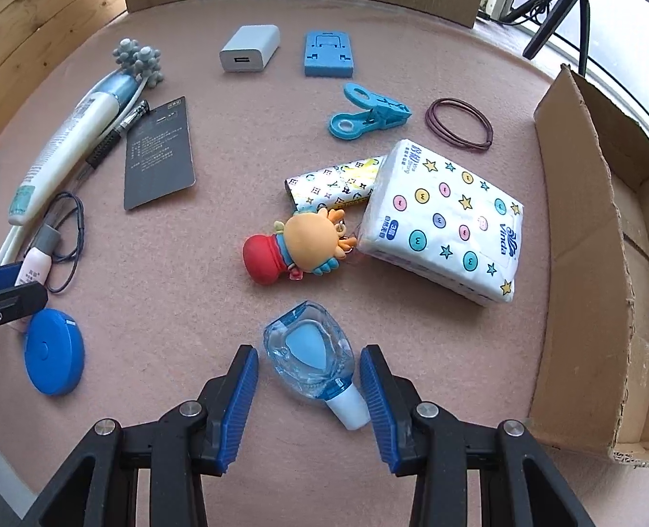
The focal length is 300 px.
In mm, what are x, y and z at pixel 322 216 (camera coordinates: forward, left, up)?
(129, 1, 20)

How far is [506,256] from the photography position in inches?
4.47

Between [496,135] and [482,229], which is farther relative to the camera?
[496,135]

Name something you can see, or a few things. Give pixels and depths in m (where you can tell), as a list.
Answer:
- tissue pack (446, 221): 0.112 m
- clear blue bottle (309, 356)
- open cardboard box (595, 279)
- blue disc (54, 351)

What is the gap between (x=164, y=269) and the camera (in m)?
0.134

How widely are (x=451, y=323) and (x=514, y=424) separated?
69 mm

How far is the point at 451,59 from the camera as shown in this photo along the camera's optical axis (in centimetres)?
20.9

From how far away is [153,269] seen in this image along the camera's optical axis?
0.440ft

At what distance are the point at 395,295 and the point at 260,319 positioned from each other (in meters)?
0.062

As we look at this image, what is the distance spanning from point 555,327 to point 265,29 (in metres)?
0.284

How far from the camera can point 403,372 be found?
12.2 centimetres

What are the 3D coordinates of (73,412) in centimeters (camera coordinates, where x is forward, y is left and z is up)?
(10.4, 13.8, -8.1)

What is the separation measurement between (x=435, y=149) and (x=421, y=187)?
71 mm

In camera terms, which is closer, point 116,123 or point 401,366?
point 401,366

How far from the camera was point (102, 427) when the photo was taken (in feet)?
0.182

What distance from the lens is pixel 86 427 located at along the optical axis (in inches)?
4.01

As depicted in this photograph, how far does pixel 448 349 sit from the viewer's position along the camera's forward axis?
4.94 inches
